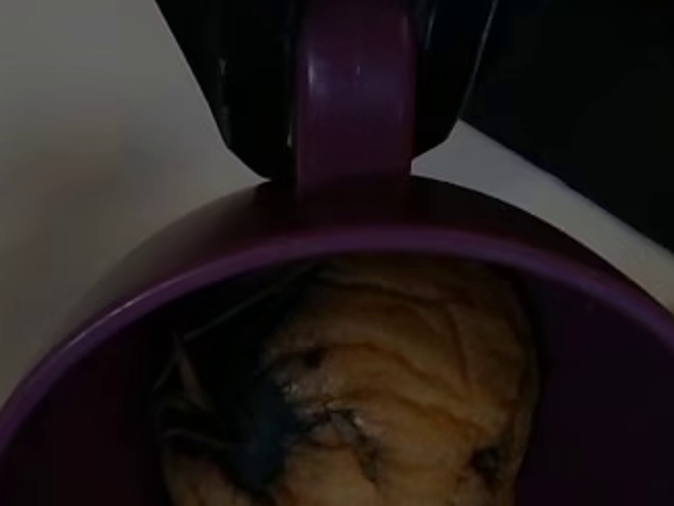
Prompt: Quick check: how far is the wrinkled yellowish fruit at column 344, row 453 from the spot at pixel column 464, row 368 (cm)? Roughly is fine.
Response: 2 centimeters

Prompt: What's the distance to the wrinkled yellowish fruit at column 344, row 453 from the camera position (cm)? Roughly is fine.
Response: 11 centimeters

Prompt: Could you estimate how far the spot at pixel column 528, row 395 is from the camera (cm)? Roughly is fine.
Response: 12 centimeters

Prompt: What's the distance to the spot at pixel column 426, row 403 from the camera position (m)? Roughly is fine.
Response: 0.11 meters

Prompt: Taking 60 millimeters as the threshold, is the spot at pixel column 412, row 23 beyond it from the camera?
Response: yes

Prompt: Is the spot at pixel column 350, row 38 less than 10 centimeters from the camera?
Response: yes

